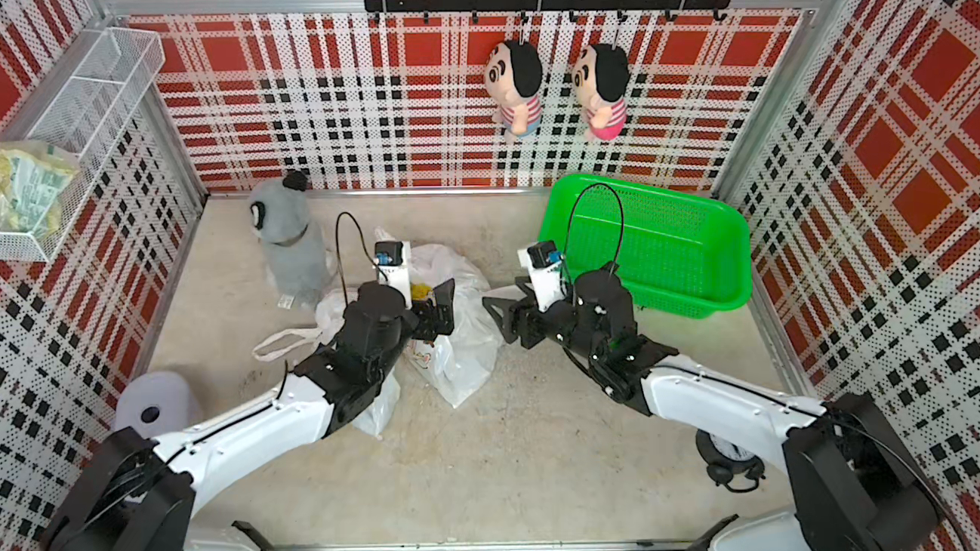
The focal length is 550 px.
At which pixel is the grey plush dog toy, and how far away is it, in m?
(295, 257), 1.007 m
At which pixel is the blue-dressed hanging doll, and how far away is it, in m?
(514, 67), 0.928 m
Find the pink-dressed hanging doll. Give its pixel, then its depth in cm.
(601, 76), 94.0 cm
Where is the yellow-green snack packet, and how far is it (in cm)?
(23, 186), 63.8 cm
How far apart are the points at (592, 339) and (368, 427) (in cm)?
36.1
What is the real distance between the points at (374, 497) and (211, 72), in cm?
80.5
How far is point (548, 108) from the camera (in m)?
1.13
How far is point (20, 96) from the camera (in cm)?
75.6
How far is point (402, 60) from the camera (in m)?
1.03
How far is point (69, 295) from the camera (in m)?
0.85
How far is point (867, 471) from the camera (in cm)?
47.8
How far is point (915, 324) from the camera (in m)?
0.78
